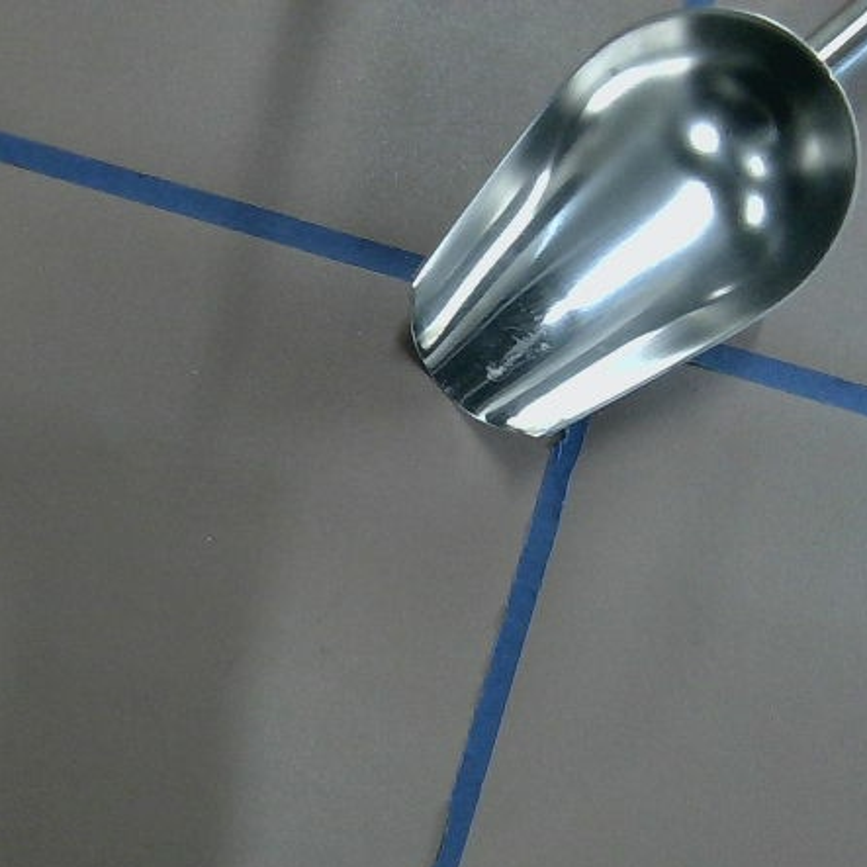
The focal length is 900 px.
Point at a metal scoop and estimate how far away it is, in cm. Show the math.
Location: (676, 190)
Edge pixels: (557, 92), (795, 287)
Span in pixels = √((795 − 557)² + (287 − 92)²) = 308 px
Real span ≈ 9.8 cm
Depth = focal length × real span / span in pixels = 900 × 9.8 / 308 = 28.6 cm
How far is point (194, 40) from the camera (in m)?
0.315
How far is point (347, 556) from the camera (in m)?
0.324
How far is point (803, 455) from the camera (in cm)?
32.8
